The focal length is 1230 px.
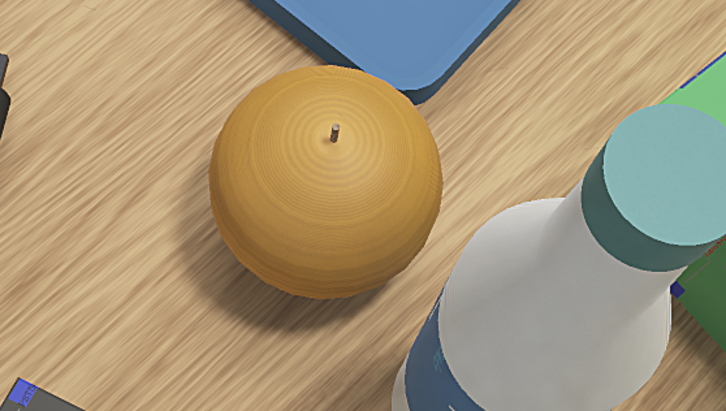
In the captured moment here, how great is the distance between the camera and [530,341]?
0.299m

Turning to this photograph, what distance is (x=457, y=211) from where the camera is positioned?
48.3 cm

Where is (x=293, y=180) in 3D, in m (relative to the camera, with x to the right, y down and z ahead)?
(-0.023, -0.008, 0.402)

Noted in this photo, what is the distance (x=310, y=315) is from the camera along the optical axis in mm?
463

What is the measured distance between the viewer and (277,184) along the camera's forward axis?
403 mm

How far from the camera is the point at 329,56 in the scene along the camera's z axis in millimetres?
494

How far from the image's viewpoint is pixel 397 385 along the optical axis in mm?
439

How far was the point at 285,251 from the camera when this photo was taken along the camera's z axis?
410mm

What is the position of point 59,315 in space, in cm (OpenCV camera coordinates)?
(-11.1, 4.0, 45.4)

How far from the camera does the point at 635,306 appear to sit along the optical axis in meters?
0.275

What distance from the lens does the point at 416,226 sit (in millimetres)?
419
